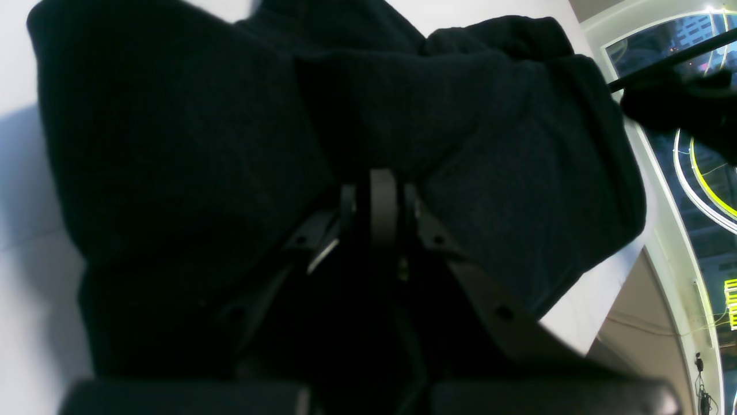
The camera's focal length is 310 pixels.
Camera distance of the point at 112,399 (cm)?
about 4 centimetres
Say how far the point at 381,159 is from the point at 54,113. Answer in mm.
about 108 millimetres
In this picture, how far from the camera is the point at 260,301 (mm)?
about 62 millimetres
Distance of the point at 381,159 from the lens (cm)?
about 14 centimetres
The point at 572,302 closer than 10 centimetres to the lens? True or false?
false
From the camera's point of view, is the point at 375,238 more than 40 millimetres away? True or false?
true
